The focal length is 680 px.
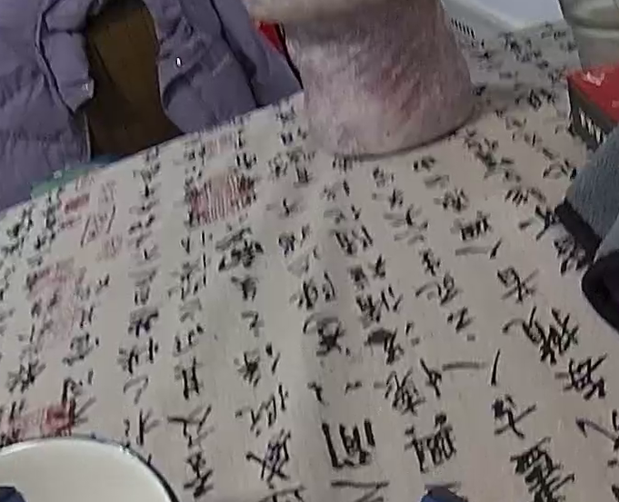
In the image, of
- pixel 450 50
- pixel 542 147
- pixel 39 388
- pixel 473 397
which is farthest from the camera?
pixel 450 50

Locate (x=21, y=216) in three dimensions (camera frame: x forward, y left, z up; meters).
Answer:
(0.528, 0.237, 0.033)

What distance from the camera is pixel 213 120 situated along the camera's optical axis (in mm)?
1034

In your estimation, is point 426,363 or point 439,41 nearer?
point 426,363

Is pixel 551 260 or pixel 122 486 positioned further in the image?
pixel 551 260

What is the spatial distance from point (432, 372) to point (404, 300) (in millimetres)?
48

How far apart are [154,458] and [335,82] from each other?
0.796 ft

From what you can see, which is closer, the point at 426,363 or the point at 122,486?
the point at 122,486

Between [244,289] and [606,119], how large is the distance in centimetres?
19.9

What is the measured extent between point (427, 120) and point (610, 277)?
20.7 cm

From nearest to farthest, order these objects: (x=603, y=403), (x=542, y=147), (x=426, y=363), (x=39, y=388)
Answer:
1. (x=603, y=403)
2. (x=426, y=363)
3. (x=39, y=388)
4. (x=542, y=147)

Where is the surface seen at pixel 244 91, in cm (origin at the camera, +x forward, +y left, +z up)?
(106.1, 10.0, 25.7)

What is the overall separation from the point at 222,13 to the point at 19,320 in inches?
30.08

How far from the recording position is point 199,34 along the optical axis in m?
0.992

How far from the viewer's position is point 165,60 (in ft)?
3.282

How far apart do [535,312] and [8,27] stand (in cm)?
101.1

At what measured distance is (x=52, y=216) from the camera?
504mm

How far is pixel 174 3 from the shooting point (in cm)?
95.3

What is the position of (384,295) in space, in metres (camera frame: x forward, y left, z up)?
(0.295, -0.033, -0.019)

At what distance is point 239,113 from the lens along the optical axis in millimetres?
1058

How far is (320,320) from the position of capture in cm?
28.9

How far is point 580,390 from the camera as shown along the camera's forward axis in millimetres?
218

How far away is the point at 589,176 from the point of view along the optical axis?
26.5 cm
